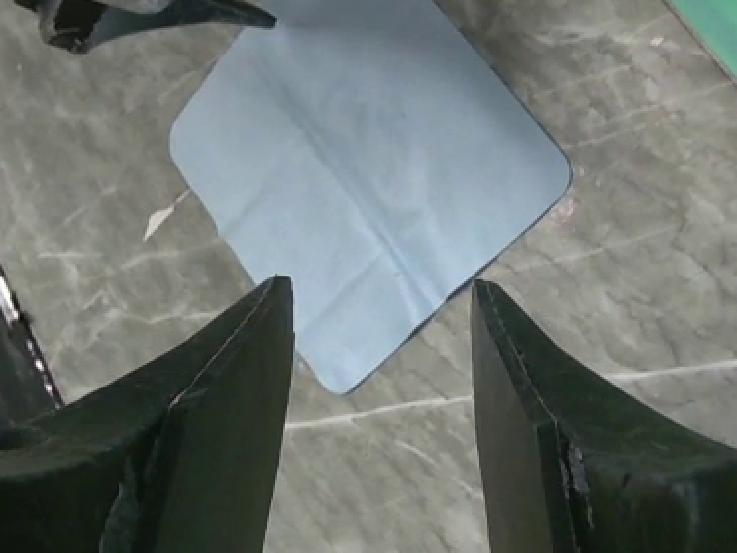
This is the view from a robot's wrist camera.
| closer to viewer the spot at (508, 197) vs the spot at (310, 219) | the spot at (508, 197) |
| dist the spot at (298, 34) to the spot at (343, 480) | 175 millimetres |
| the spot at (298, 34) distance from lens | 299 millimetres |
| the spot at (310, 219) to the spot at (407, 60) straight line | 74 millimetres |
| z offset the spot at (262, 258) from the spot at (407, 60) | 50 millimetres |
